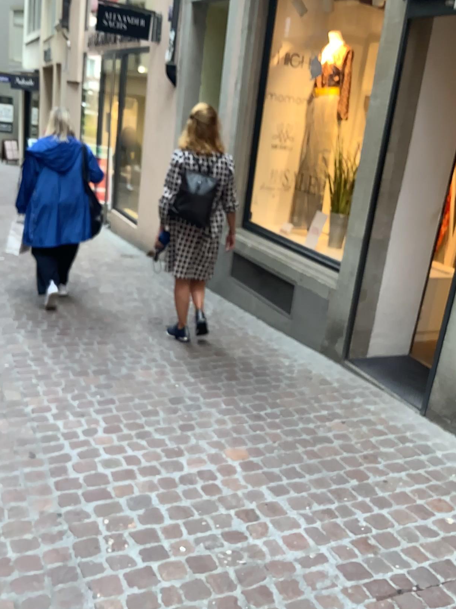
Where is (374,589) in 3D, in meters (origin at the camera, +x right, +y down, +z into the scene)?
(0.49, 0.95, 2.02)

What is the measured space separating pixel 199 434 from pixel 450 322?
1.44 metres

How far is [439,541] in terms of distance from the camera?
230 centimetres

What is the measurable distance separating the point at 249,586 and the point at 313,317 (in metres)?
2.55

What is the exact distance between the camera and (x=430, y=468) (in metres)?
2.80

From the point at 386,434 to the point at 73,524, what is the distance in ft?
5.37

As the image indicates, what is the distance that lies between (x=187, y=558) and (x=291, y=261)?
2.89 meters

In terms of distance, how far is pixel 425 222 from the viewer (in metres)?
3.98

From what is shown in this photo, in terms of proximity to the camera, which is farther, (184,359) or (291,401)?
(184,359)

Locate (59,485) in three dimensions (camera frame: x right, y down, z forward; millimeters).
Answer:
(-686, 734, 2459)

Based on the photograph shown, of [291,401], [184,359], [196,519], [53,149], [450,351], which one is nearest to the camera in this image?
[196,519]

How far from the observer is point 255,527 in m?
2.29

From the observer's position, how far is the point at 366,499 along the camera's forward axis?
253 centimetres

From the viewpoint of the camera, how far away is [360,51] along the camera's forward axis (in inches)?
162

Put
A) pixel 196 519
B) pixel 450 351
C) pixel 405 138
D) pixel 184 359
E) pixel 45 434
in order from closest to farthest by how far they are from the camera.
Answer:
1. pixel 196 519
2. pixel 45 434
3. pixel 450 351
4. pixel 405 138
5. pixel 184 359

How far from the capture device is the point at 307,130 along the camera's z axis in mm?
4963

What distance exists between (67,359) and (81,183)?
1644 millimetres

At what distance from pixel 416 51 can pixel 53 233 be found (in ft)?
9.67

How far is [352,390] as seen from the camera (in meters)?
3.63

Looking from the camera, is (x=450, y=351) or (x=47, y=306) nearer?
(x=450, y=351)

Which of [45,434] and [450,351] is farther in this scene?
[450,351]

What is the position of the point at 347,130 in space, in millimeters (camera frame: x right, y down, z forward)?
(902, -1319, 4542)

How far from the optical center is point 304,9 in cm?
468
